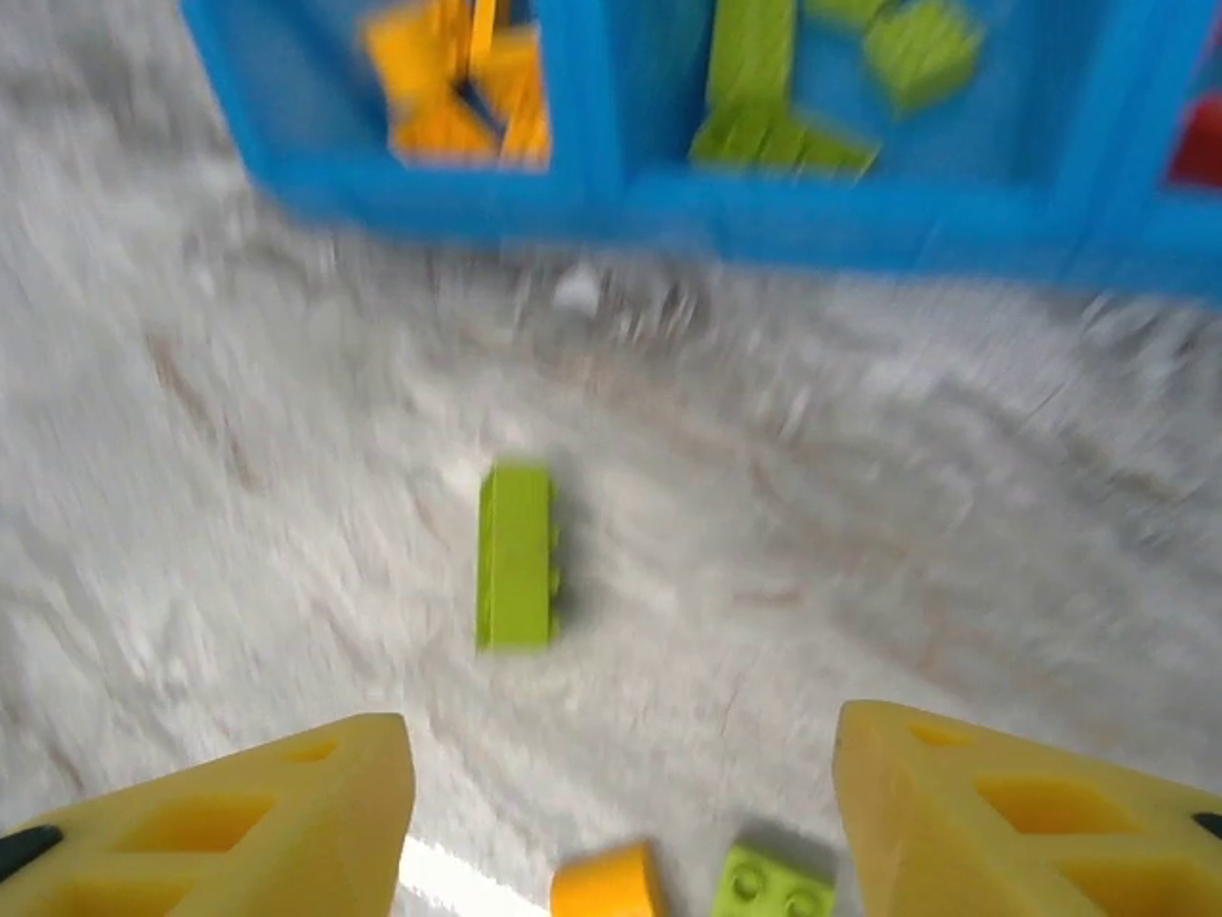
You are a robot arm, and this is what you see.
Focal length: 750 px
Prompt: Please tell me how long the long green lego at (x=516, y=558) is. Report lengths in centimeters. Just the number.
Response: 6.4

